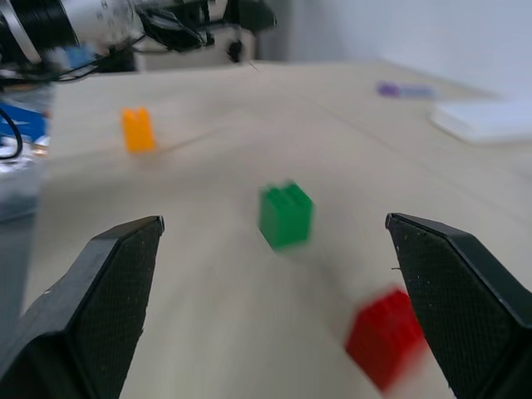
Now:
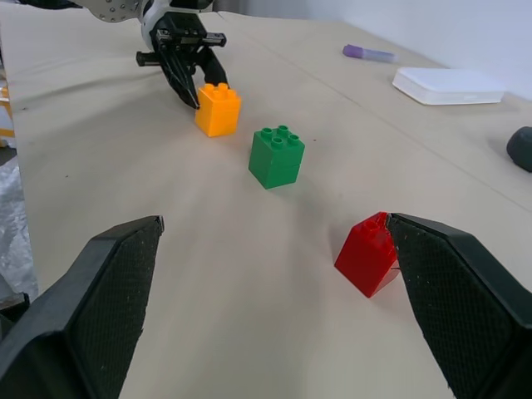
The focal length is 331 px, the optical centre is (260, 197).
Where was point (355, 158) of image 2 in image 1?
[381, 210]
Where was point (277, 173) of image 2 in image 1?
[285, 233]
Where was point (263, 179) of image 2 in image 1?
[271, 239]
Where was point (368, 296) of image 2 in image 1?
[382, 388]
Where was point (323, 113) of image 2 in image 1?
[349, 159]
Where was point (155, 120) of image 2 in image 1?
[170, 177]
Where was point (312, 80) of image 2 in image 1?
[341, 123]
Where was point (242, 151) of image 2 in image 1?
[254, 207]
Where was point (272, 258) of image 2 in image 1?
[269, 336]
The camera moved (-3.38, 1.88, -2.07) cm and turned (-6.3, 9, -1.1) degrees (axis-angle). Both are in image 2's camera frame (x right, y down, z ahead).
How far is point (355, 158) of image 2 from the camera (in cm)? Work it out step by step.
Same point in image 1: (381, 210)
Lens distortion: small
Without the rotation = (381, 210) rotated by (6.3, -9, 1.1) degrees = (325, 175)
Parallax in x = 325 - 355 = -30 px
Pixels from centre = 325 - 260 = 65 px
Depth = (focal length · move right - pixels from centre · move ahead) / parallax = (331 · (-3.38) - 65 · (-2.07)) / (-30) = (-1118.78 - (-134.55)) / (-30) = -984.23 / (-30) = 32.8 cm
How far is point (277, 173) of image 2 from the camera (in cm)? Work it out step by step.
Same point in image 1: (285, 233)
Lens distortion: small
Without the rotation = (285, 233) rotated by (6.3, -9, 1.1) degrees = (233, 196)
Parallax in x = 233 - 277 = -44 px
Pixels from centre = 233 - 260 = -27 px
Depth = (focal length · move right - pixels from centre · move ahead) / parallax = (331 · (-3.38) - (-27) · (-2.07)) / (-44) = (-1118.78 - 55.89) / (-44) = -1174.67 / (-44) = 26.7 cm
